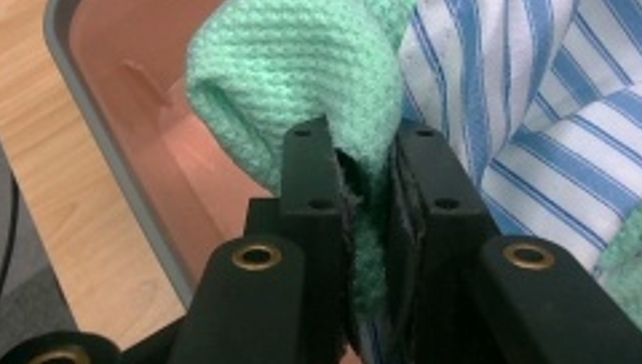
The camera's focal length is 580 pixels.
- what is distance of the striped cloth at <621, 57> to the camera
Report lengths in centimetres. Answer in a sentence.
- From where the picture was taken, the striped cloth at <621, 57> is about 13.2 cm away.
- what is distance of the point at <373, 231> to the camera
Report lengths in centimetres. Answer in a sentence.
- From where the picture was taken, the point at <373, 231> is about 10.5 cm away.
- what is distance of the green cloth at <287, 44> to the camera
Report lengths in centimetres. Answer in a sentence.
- From where the picture was taken, the green cloth at <287, 44> is about 10.4 cm away.
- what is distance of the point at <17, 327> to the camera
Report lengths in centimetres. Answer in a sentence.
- From where the picture was taken, the point at <17, 327> is about 109.5 cm away.
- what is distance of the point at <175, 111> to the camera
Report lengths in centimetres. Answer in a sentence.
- From where the picture was taken, the point at <175, 111> is about 30.4 cm away.
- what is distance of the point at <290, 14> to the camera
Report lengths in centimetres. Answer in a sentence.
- From where the picture was taken, the point at <290, 14> is about 10.2 cm away.
